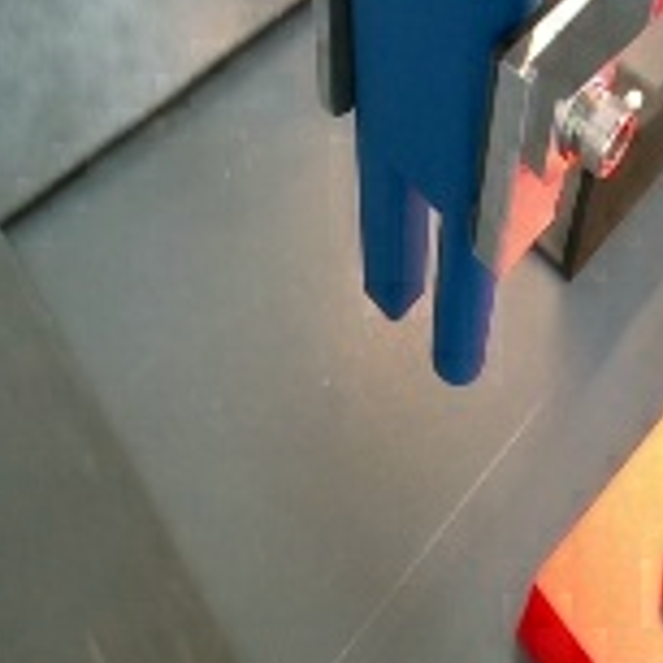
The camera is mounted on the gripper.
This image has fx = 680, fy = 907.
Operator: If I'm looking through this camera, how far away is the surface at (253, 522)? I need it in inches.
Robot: roughly 11.9 in
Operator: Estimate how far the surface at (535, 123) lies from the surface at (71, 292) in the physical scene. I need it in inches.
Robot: roughly 12.1 in
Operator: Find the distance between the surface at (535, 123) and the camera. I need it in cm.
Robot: roughly 10.7 cm
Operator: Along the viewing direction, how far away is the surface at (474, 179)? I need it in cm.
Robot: roughly 13.2 cm
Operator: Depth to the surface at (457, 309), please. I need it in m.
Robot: roughly 0.165 m
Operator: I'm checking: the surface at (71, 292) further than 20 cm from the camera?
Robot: yes
